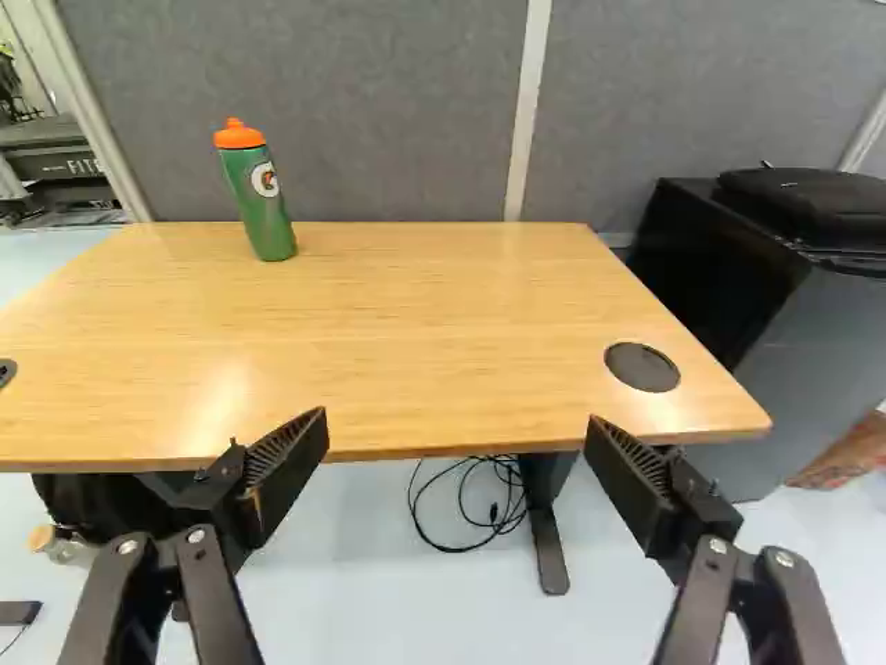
[request] I'm curious how wide the green bottle near <263, 202> is. Use a full sentence.
[reply] From the image, the width of the green bottle near <263, 202> is estimated at 70 millimeters.
[request] The green bottle near <263, 202> to the grey partition near <374, 112>, how far? Use a full sentence.
[reply] The green bottle near <263, 202> and the grey partition near <374, 112> sit about 305 millimeters from each other.
[request] Is the green bottle near <263, 202> nearer the camera than the grey partition near <374, 112>, or is it the reverse? Use a full sentence.
[reply] In this photo, of the green bottle near <263, 202> and the grey partition near <374, 112>, the one closer to the camera is the green bottle.
[request] How much distance separates the camera from the wooden table near <416, 305>? Use a full sentence.
[reply] The z-distance from the camera to the wooden table near <416, 305> is 526 millimeters.
